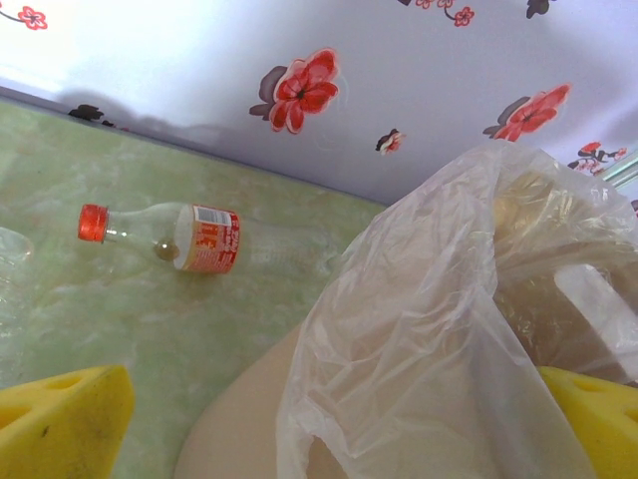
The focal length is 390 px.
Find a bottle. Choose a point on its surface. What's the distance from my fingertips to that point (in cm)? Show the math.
Where the fingertips would meet: pixel (323, 361), depth ≈ 9.5 cm
Bottle: pixel (184, 237), depth ≈ 34.5 cm
Ahead = object depth − fingertip depth = 34.5 − 9.5 = 25.0 cm
Right of the fingertips ≈ -11.9 cm
Down from the fingertips ≈ -3.2 cm
Distance = √(ahead² + right² + down²) = √(25.0² + (-11.9)² + (-3.2)²) = 27.9 cm
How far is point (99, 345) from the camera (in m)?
0.305
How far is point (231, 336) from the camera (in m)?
0.370
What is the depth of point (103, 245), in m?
0.348
